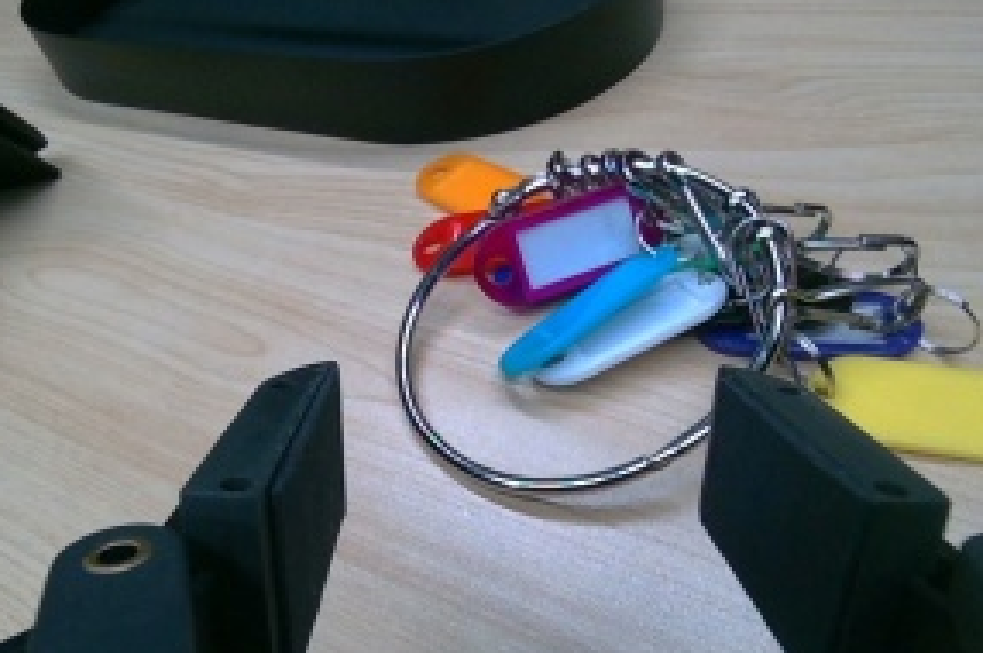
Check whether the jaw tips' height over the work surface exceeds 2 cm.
yes
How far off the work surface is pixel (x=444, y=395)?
0.0 cm
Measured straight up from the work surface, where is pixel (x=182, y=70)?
2.0 cm
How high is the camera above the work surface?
13.3 cm
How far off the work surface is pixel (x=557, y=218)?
2.1 cm
